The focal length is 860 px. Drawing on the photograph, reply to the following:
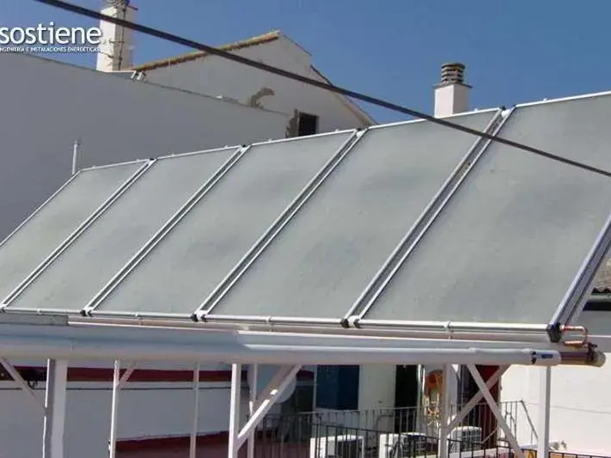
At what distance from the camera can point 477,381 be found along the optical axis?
4.41 meters

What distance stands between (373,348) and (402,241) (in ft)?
5.91

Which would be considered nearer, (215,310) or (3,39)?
(215,310)

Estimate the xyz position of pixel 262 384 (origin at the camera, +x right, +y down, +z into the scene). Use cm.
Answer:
(-43, 154, 857)

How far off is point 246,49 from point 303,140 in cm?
1380

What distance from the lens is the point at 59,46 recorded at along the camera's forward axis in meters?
19.7

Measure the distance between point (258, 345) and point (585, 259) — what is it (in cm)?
195

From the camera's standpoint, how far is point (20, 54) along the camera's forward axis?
43.4ft

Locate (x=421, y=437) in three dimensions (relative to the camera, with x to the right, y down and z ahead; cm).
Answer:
(124, 224, 928)

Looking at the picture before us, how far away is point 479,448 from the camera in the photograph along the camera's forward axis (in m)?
10.6

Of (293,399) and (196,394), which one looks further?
(293,399)

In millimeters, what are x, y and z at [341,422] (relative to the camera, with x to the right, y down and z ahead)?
(550, 2950, 13186)

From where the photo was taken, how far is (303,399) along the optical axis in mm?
12016

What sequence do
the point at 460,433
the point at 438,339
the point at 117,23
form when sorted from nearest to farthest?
the point at 117,23 < the point at 438,339 < the point at 460,433

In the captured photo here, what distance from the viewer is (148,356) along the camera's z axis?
304 cm

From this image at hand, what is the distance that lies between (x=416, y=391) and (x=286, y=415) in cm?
540

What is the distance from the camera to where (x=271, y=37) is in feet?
72.4

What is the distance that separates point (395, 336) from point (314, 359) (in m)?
1.13

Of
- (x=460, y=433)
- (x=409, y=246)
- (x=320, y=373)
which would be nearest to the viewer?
(x=409, y=246)

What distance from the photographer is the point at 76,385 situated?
28.4ft

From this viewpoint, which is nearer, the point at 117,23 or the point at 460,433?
the point at 117,23

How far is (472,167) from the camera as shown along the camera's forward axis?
5907 millimetres

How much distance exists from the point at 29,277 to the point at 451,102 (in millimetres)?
10297
